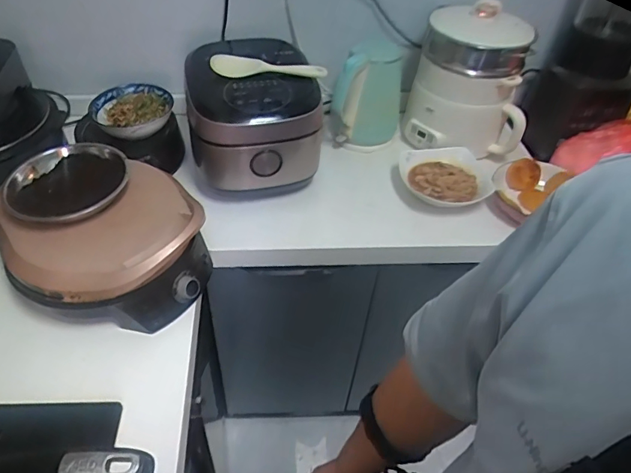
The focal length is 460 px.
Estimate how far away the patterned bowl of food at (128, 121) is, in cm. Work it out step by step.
Edges: (87, 111), (172, 111)
True size ≈ 17.8 cm
Size in the image = 172 - 87 = 85 px
Distance from the camera = focal length × true size / size in the image = 460 × 17.8 / 85 = 96.3 cm
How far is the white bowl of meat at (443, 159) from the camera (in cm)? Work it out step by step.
Edges: (402, 181), (491, 175)
True size ≈ 18.4 cm
Size in the image = √((491 - 402)² + (181 - 175)²) = 89 px
Distance from the camera = focal length × true size / size in the image = 460 × 18.4 / 89 = 95.1 cm
